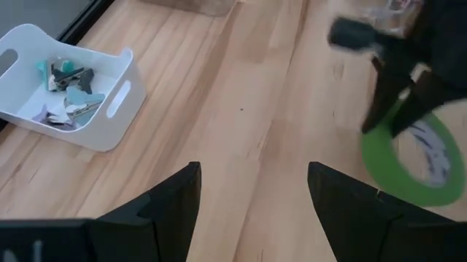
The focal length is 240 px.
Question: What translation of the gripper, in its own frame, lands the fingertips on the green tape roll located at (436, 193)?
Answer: Right by 19.6 cm; down by 8.5 cm; forward by 10.9 cm

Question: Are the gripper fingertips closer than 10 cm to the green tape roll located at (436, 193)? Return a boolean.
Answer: False

